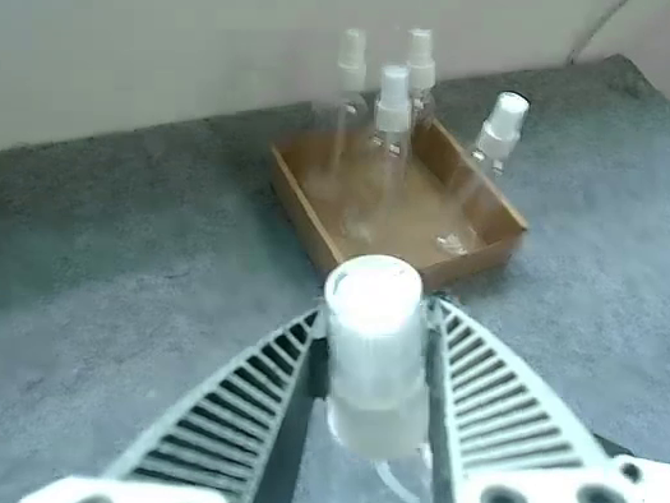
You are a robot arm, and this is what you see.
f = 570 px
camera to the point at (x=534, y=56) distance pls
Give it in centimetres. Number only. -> 68.0
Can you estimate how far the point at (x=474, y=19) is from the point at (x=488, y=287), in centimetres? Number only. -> 31.4
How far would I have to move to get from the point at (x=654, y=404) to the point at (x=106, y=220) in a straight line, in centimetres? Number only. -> 43.3
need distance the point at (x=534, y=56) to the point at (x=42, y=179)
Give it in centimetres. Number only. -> 54.7
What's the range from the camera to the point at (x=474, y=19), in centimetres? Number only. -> 60.5
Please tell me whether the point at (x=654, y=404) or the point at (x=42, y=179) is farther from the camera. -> point at (x=42, y=179)
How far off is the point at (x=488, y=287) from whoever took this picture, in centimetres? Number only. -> 46.0
